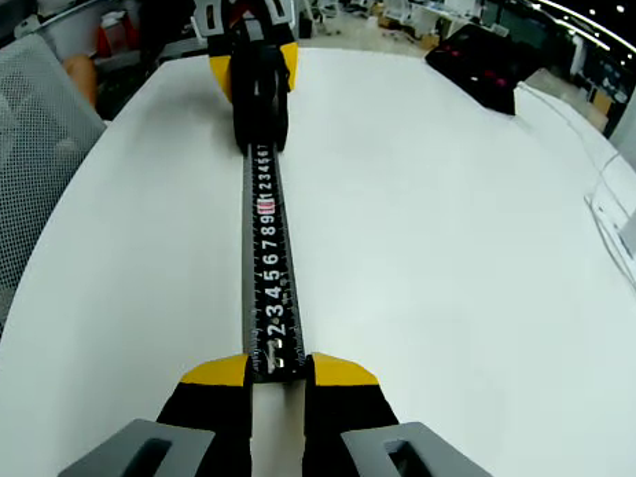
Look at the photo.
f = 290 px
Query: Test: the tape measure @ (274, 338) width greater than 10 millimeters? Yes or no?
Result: yes
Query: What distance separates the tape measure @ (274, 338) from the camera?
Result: It's 121 millimeters away.
